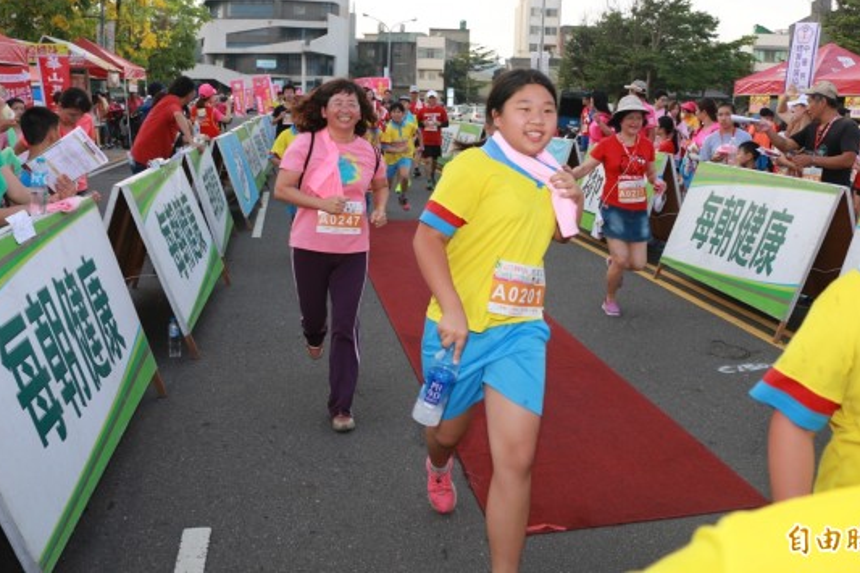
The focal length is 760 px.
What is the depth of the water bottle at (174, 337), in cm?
571.1
